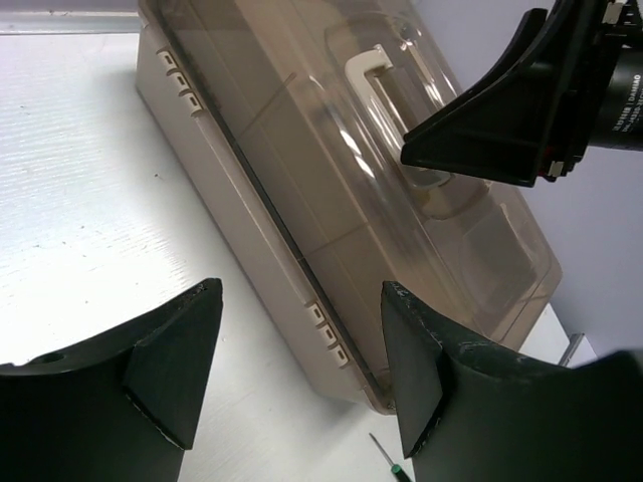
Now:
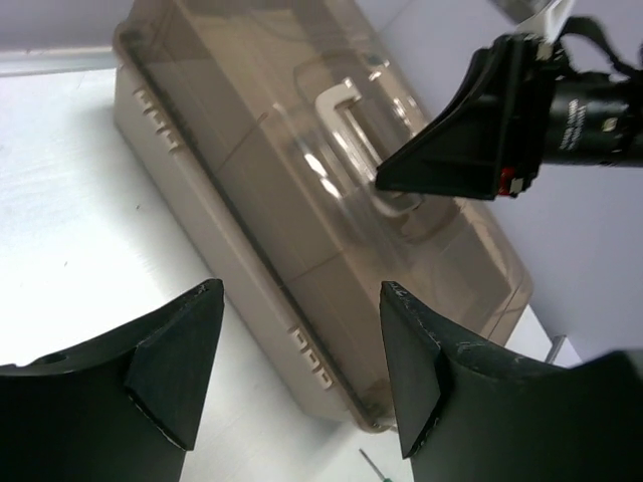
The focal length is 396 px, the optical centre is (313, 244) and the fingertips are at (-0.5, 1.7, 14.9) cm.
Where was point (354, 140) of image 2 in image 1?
[383, 109]
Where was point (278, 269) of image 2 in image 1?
[298, 241]
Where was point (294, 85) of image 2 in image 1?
[325, 48]
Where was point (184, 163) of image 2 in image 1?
[205, 127]
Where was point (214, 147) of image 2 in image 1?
[238, 111]
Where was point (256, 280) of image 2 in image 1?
[274, 251]
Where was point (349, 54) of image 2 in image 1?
[380, 20]
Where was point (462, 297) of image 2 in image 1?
[487, 281]
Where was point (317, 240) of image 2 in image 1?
[340, 210]
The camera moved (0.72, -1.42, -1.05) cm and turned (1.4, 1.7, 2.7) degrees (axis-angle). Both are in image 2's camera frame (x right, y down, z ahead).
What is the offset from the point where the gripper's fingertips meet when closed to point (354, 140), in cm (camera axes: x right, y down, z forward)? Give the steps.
Match in image 1: (383, 109)
Lens distortion: small
With the camera's turn undone = (383, 109) rotated by (-1.4, -1.7, -2.7) degrees = (364, 117)
Disparity in y = 117 − 140 = -23 px
Pixels from centre = 117 − 244 = -127 px
Depth = (focal length × move down − pixels from centre × move ahead) / disparity = (396 × (-1.42) − (-127) × (-1.05)) / (-23) = (-562.32 − 133.35) / (-23) = -695.67 / (-23) = 30.2 cm
Right of the camera = (x − centre x) × depth / focal length = (354 − 313) × 30.2 / 396 = 3.1 cm
Down from the camera = (y − centre y) × depth / focal length = (140 − 244) × 30.2 / 396 = -7.9 cm
From the fingertips = (right, down, depth) − fingertips = (3.1, -7.9, 30.2) − (-0.5, 1.7, 14.9) = (3.6, -9.6, 15.3) cm
Between the fingers? no
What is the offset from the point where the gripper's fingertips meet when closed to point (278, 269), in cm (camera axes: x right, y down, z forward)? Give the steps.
Match in image 1: (298, 241)
Lens distortion: small
With the camera's turn undone = (298, 241) rotated by (-1.4, -1.7, -2.7) degrees = (286, 252)
Disparity in y = 252 − 269 = -17 px
Pixels from centre = 252 − 244 = 8 px
Depth = (focal length × move down − pixels from centre × move ahead) / disparity = (396 × (-1.42) − 8 × (-1.05)) / (-17) = (-562.32 − (-8.4)) / (-17) = -553.92 / (-17) = 32.6 cm
Right of the camera = (x − centre x) × depth / focal length = (278 − 313) × 32.6 / 396 = -2.9 cm
Down from the camera = (y − centre y) × depth / focal length = (269 − 244) × 32.6 / 396 = 2.1 cm
From the fingertips = (right, down, depth) − fingertips = (-2.9, 2.1, 32.6) − (-0.5, 1.7, 14.9) = (-2.4, 0.4, 17.7) cm
Between the fingers? no
